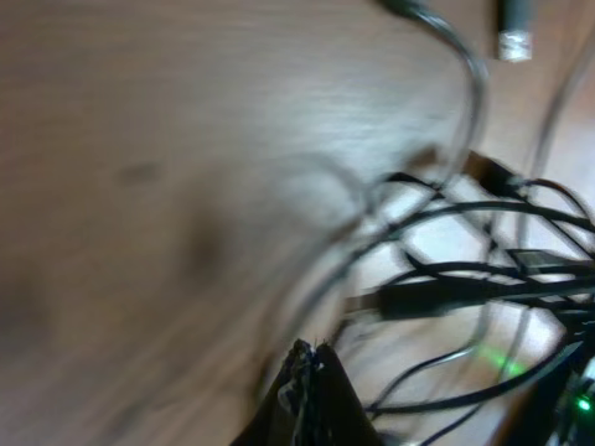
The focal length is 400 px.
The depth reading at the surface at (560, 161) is 0.276 m.
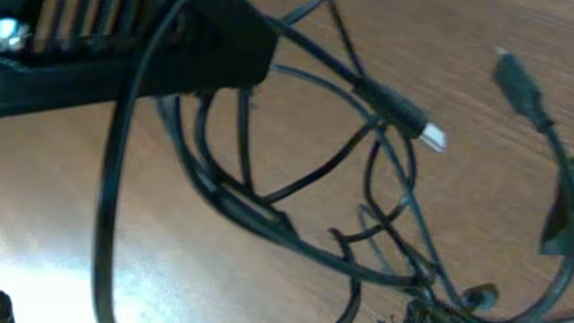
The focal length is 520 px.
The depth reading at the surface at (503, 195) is 0.379 m.
